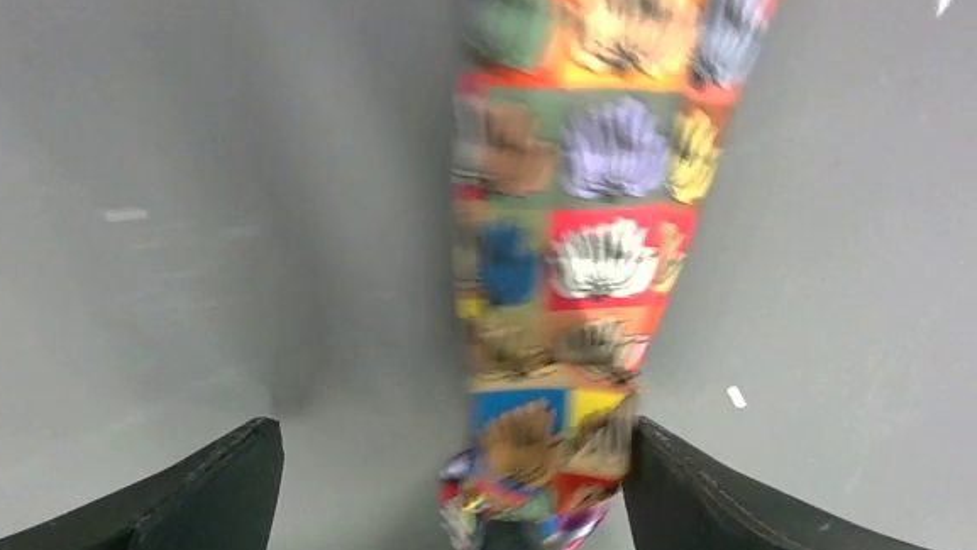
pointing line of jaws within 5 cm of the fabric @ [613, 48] no
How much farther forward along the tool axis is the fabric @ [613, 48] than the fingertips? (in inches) 0.6 in ahead.
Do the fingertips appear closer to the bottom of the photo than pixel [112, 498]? No.
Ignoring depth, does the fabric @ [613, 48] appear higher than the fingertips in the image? Yes.
